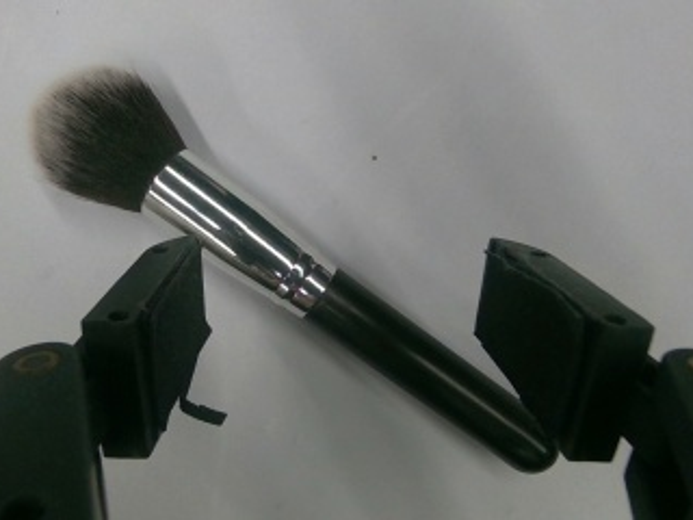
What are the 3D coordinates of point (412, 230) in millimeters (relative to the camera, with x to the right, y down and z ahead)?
(19, -9, 140)

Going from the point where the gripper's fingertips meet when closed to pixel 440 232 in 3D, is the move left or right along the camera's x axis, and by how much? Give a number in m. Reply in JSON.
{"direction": "right", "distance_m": 0.029}

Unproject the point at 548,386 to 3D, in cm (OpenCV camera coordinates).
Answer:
(3.2, 2.0, 7.8)

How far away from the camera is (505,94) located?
0.141 metres

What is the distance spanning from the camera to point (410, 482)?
143mm

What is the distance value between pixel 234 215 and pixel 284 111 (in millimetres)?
39

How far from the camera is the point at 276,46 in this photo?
0.133m

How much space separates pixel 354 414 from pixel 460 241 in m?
0.060

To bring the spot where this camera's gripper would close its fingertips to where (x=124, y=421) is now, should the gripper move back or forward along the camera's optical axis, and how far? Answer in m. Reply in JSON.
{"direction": "back", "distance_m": 0.044}

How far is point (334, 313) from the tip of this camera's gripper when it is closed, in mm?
10

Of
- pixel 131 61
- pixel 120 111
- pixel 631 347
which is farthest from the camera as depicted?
pixel 131 61

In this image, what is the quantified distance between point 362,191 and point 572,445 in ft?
0.278

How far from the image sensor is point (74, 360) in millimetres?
64

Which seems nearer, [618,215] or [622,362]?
[622,362]

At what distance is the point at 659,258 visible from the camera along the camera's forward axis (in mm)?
149

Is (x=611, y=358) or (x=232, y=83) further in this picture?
(x=232, y=83)

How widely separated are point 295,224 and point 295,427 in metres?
0.060

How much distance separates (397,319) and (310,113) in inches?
2.48

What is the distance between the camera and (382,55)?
0.136 meters

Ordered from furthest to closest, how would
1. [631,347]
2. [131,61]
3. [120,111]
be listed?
1. [131,61]
2. [120,111]
3. [631,347]

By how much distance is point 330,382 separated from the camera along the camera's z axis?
0.139m

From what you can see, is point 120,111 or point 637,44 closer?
point 120,111

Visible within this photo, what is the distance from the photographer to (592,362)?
0.070m

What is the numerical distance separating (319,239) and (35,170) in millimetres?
83

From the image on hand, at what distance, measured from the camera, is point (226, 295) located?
134 mm

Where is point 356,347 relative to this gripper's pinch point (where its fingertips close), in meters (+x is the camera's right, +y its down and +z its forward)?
(0.004, 0.016, 0.009)

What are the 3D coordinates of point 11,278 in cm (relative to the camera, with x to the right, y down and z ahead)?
(-9.5, 0.5, 12.6)
